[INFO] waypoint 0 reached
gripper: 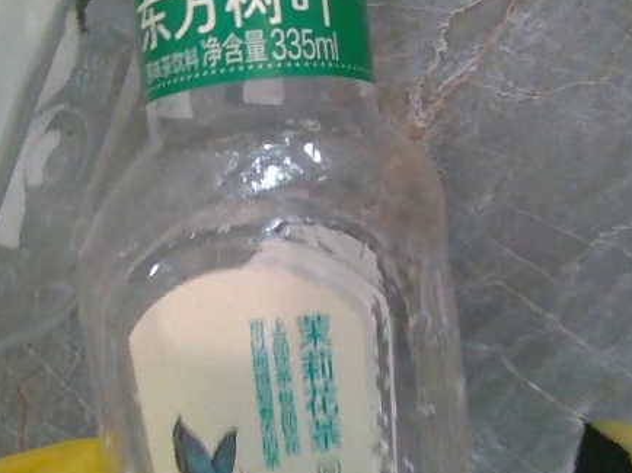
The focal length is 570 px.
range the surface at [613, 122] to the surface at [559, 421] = 6.8 centimeters
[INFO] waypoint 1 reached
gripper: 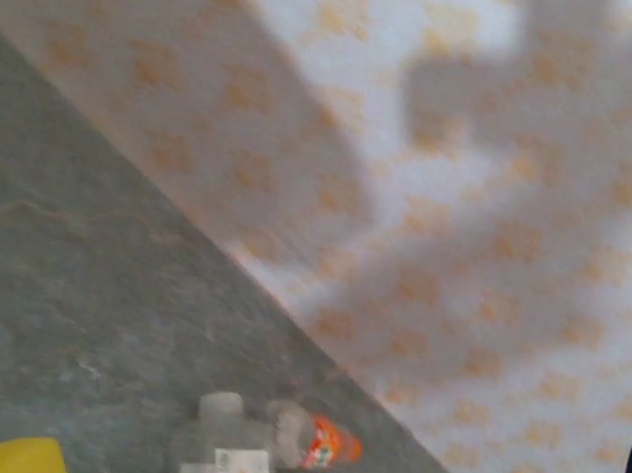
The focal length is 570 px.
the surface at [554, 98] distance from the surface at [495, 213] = 12.8 centimeters
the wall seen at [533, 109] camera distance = 49.7 centimeters
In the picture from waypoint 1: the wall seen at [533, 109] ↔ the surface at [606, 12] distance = 9.4 centimeters
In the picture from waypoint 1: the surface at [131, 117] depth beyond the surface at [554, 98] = 12.5 centimeters
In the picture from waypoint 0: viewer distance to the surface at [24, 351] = 14.5 centimeters
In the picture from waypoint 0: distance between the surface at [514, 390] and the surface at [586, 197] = 4.6 centimeters
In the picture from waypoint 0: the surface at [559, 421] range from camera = 12.8 centimeters
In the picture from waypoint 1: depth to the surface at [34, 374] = 45.8 centimeters
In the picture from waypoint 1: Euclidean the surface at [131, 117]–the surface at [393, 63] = 28.5 centimeters
